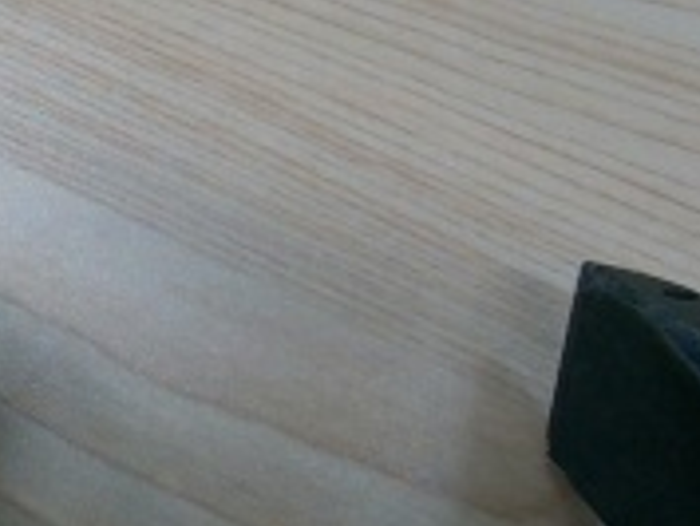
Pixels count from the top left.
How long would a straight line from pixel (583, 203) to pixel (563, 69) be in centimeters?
Approximately 2.5 cm
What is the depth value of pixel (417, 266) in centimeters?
Approximately 11.9 cm
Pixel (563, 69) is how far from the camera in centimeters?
Approximately 14.1 cm
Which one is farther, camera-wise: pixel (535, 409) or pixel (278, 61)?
Pixel (278, 61)
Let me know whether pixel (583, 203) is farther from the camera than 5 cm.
Yes
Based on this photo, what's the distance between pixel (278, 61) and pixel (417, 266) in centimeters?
Approximately 4.0 cm
